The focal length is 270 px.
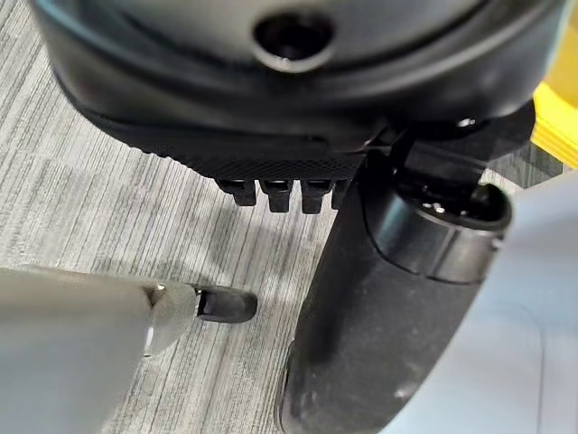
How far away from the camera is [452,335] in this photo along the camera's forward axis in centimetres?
8.5

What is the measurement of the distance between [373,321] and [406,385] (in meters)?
0.027

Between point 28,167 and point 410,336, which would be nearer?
point 410,336

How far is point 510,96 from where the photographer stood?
56 millimetres

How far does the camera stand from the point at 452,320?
8.2cm

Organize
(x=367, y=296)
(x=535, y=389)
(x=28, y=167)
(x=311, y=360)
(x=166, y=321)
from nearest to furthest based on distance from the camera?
(x=367, y=296), (x=311, y=360), (x=535, y=389), (x=166, y=321), (x=28, y=167)

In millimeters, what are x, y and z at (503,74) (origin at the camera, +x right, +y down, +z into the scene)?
(38, -29, 52)

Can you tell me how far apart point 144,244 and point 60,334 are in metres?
0.404

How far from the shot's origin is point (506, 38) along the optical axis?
46mm

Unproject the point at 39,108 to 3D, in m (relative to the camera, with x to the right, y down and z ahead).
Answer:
(-0.508, -0.231, 0.522)

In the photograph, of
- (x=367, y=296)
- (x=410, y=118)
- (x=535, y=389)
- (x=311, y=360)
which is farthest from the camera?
(x=535, y=389)

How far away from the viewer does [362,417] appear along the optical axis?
10.3 centimetres

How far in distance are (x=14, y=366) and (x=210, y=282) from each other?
42.2 centimetres

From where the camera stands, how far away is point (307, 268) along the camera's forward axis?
0.609 m

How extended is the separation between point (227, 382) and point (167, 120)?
1.941 ft

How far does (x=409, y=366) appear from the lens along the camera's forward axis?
0.091 m

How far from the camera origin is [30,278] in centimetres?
15.8

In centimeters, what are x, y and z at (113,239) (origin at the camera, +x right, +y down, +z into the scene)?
(-35.9, 2.2, 52.2)

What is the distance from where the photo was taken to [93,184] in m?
0.527

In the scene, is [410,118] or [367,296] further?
[367,296]

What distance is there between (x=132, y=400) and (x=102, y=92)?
61.5 centimetres

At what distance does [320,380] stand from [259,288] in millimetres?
484
